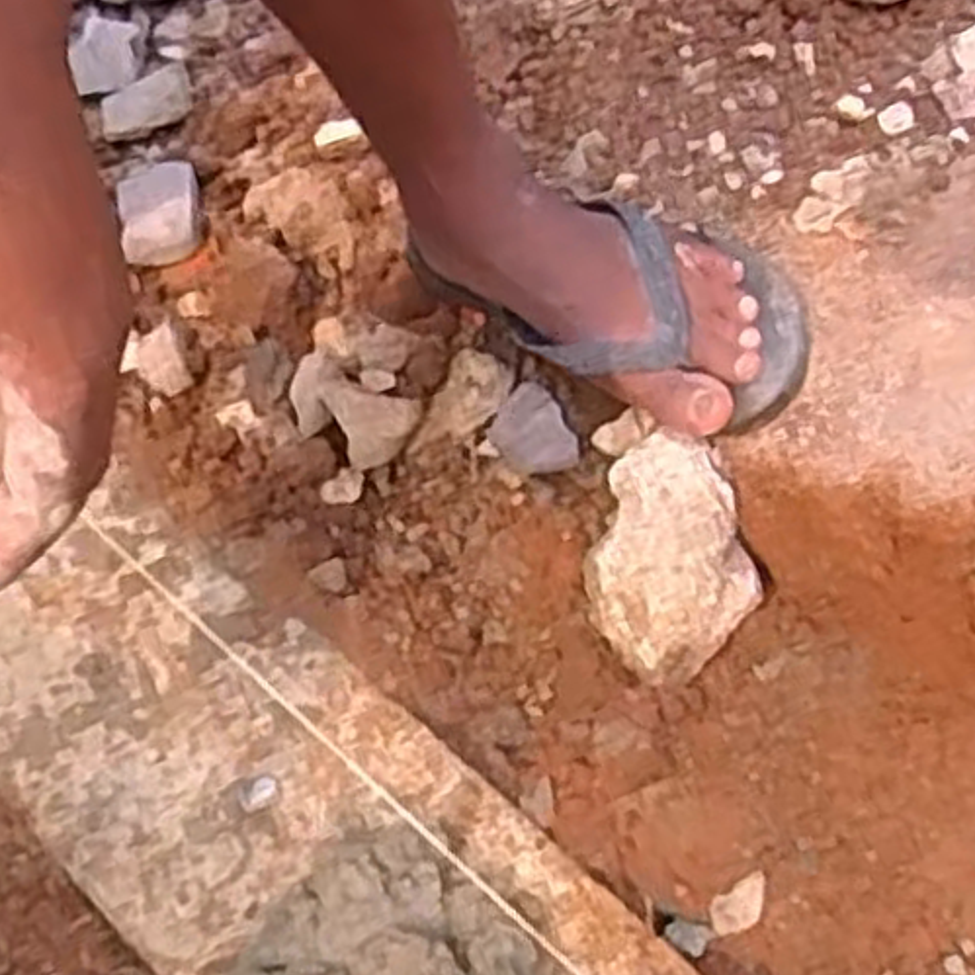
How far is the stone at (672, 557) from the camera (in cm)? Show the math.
Edges: (658, 429), (658, 686)
True size ≈ 13.4 cm
Apparent size = 686 − 429 = 257 px
Focal length ≈ 1300 px
Depth = focal length × true size / apparent size = 1300 × 13.4 / 257 = 67.8 cm
